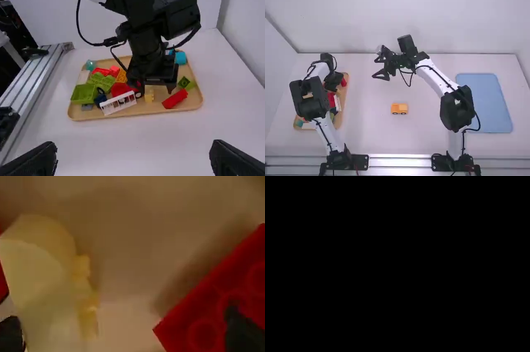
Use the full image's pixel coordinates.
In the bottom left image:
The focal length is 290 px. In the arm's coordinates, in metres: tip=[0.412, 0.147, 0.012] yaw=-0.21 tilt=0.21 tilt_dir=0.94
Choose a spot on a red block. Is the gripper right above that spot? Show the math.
Red block: pixel (252, 301)
Where the gripper would land: (117, 284)
Offset right in the image ≈ 0.048 m
Offset up in the image ≈ 0.003 m
Image right, in the arm's axes = (cos(yaw), sin(yaw)) = (cos(-0.21), sin(-0.21)) = (0.978, -0.208)
Image up, in the arm's axes = (-sin(yaw), cos(yaw)) = (0.208, 0.978)
Move = offset right × image right + offset up × image up = 0.048 × (0.978, -0.208) + 0.003 × (0.208, 0.978) = (0.048, -0.007) m
Target = tip + move = (0.412, 0.147) + (0.048, -0.007) = (0.460, 0.140) m
Length of the move = √(0.048² + (-0.007)²) = 0.049 m
Lined up (within 0.02 m)? 0.049 ≥ 0.02, so no
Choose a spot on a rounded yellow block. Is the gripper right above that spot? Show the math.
Rounded yellow block: pixel (41, 286)
Where the gripper would land: (117, 284)
Offset right in the image ≈ -0.027 m
Offset up in the image ≈ 0.015 m
Image right, in the arm's axes = (cos(yaw), sin(yaw)) = (cos(-0.21), sin(-0.21)) = (0.978, -0.208)
Image up, in the arm's axes = (-sin(yaw), cos(yaw)) = (0.208, 0.978)
Move = offset right × image right + offset up × image up = -0.027 × (0.978, -0.208) + 0.015 × (0.208, 0.978) = (-0.023, 0.020) m
Target = tip + move = (0.412, 0.147) + (-0.023, 0.020) = (0.389, 0.167) m
Length of the move = √((-0.023)² + 0.020²) = 0.030 m
Lined up (within 0.02 m)? 0.030 ≥ 0.02, so no
